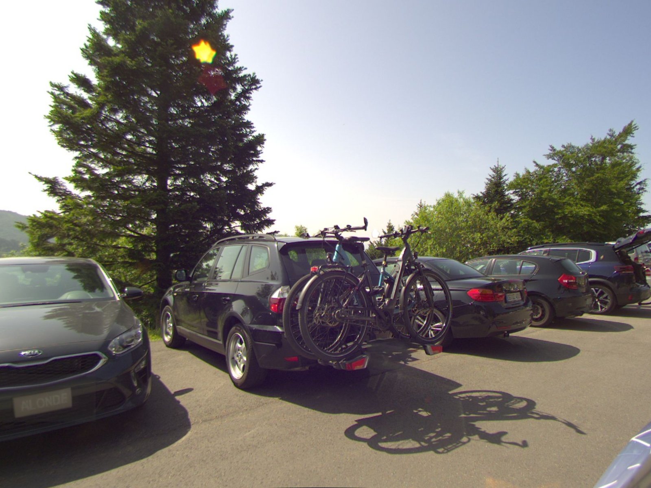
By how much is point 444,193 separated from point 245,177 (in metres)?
21.8

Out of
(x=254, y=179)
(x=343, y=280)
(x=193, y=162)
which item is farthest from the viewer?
(x=254, y=179)

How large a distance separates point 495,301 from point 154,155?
31.3ft

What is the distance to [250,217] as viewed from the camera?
40.7 feet

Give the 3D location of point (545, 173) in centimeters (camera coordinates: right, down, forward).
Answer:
(1558, -478, 2881)

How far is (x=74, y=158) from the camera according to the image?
1154 cm

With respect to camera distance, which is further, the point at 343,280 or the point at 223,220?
the point at 223,220

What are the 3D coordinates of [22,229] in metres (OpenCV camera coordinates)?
(-6.96, -0.32, 9.20)

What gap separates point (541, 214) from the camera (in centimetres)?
3020

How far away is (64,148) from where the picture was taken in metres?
11.4

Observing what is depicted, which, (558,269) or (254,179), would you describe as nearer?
(558,269)

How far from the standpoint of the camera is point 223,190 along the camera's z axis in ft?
36.2

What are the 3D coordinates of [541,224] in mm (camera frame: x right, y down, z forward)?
(15168, -1291, 28607)

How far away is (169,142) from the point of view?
33.3ft

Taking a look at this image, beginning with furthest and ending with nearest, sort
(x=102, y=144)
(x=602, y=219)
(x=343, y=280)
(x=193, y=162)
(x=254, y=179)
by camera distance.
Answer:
(x=602, y=219) > (x=254, y=179) > (x=193, y=162) > (x=102, y=144) > (x=343, y=280)

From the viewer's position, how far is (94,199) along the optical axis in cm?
1069

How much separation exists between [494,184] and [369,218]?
96.0ft

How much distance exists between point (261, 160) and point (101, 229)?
4.78 m

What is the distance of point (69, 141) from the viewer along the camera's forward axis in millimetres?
10083

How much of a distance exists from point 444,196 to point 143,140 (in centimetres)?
2340

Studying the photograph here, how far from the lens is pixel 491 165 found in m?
30.9

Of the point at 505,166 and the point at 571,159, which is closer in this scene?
the point at 571,159

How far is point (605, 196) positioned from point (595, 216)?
4068mm
